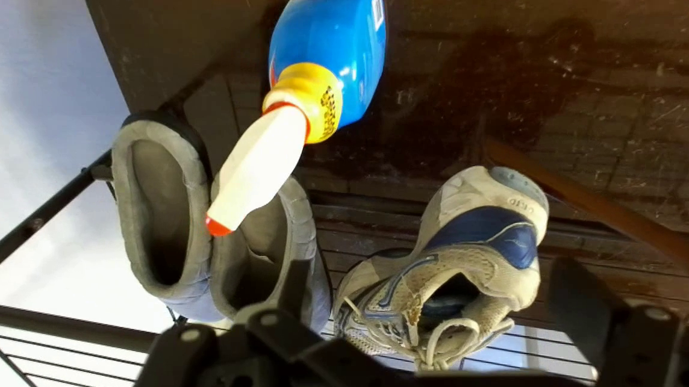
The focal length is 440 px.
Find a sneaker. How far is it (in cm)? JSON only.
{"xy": [427, 300], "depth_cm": 35.6}
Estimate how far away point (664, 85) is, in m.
0.415
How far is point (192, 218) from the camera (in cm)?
39.0
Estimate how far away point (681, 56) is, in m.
0.396
